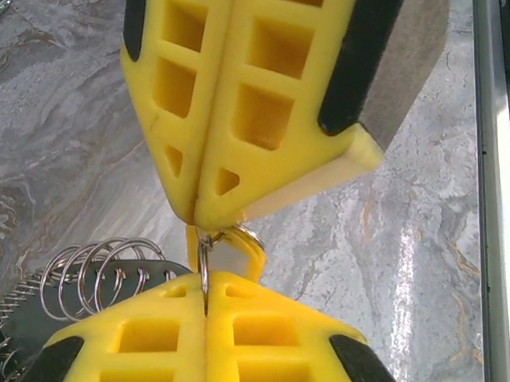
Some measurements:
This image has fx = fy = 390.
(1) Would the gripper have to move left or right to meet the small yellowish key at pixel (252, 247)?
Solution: right
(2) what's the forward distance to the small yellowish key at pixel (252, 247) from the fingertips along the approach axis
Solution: 11 mm
